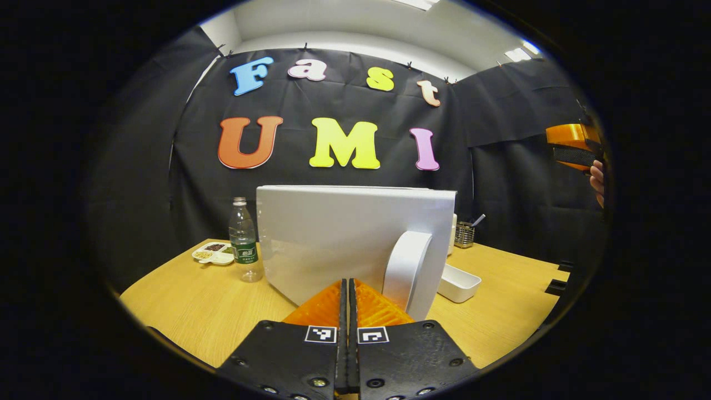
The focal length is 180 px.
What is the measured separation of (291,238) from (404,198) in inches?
6.29

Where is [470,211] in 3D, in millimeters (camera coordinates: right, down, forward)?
(771, 60, 977)

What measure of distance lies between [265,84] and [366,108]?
0.587 metres

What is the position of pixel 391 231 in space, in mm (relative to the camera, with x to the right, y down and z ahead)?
(33, 27, 143)

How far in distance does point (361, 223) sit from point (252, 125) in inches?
32.02

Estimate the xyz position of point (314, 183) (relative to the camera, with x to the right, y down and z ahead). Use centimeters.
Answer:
(-17.4, -10.4, 78.3)

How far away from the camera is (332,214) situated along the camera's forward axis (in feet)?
0.579

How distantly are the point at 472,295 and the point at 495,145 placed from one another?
117.4cm

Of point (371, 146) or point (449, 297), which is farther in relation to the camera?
point (371, 146)

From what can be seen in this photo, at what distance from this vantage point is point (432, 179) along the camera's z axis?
0.916 metres

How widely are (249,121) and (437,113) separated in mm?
1095

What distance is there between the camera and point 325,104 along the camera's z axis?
30.89 inches

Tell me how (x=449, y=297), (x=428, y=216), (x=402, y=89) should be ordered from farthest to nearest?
1. (x=402, y=89)
2. (x=449, y=297)
3. (x=428, y=216)

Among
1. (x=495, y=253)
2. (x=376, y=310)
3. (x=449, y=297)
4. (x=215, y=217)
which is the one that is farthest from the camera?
(x=215, y=217)

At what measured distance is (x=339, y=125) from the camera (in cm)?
81.2

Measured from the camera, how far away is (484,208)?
0.903 m

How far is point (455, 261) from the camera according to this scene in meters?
0.452

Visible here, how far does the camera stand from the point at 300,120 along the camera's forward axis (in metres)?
0.747

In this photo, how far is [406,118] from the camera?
2.903 feet

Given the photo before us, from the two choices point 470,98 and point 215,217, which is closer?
point 215,217

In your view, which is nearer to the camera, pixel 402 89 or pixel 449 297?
pixel 449 297

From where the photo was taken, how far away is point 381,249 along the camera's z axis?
0.147 meters

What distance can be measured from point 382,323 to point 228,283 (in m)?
0.392
